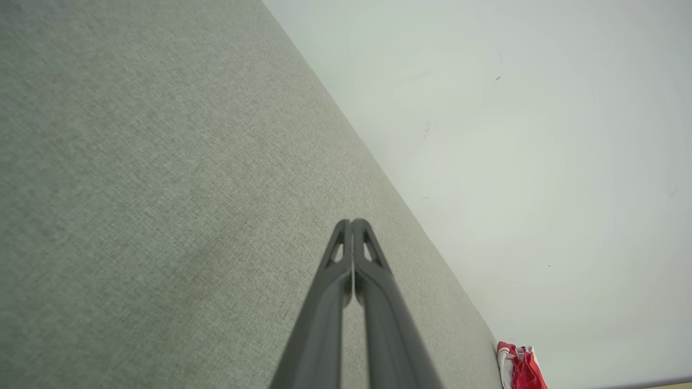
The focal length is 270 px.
Prompt: Please report the distance between the lens and the spot at (x=547, y=342). In cm, please. Leave out the unit.
Response: 92.1

Prompt: For my depth test, please say which of the spot at (x=252, y=220) and the spot at (x=558, y=149) is the farther object.
Response: spot at (x=558, y=149)

Prompt: The spot at (x=563, y=116) or the spot at (x=227, y=187): which one is farther away from the camera?
Response: spot at (x=563, y=116)

Prompt: Can you tell me which is farther away, the spot at (x=119, y=172) or the spot at (x=193, y=70)?
Response: spot at (x=193, y=70)

Prompt: I want to know how far the spot at (x=227, y=187) is from the spot at (x=193, y=70). In cm, please. Leave out the unit.
Response: 8.3

Prompt: Estimate the true distance between the spot at (x=547, y=342) and the spot at (x=563, y=116). In cm, please. Leave out the unit.
Response: 86.5

Prompt: What is the Euclidean distance between the spot at (x=558, y=149) and the spot at (x=252, y=220) in cm? Leave out the unit.
Response: 65.2

